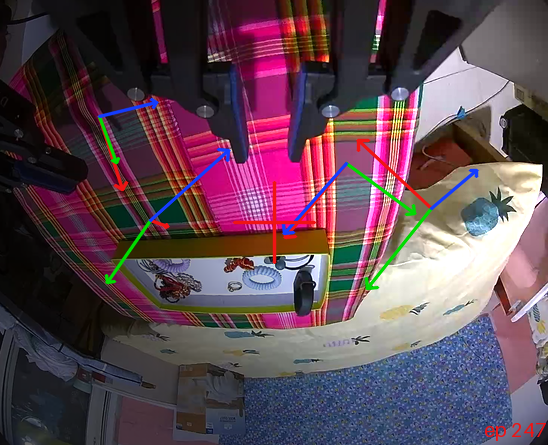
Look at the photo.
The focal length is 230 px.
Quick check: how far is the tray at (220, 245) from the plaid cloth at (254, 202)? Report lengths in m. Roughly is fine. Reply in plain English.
approx 0.06 m

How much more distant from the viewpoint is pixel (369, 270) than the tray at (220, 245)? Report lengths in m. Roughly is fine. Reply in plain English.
I'd say 0.07 m.

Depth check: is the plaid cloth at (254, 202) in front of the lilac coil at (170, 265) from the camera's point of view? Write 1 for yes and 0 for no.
1

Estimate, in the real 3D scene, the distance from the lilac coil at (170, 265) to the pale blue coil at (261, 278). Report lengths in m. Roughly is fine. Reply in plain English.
Around 0.13 m, point to point.

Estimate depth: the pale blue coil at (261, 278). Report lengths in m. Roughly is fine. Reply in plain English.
Estimated at 0.32 m.

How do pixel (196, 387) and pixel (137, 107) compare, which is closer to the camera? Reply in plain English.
Closer: pixel (137, 107)

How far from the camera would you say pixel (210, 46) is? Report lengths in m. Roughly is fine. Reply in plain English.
0.12 m from the camera.

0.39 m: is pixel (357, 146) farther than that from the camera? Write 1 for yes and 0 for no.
0

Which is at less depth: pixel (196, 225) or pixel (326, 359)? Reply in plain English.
It looks like pixel (196, 225) is nearer.

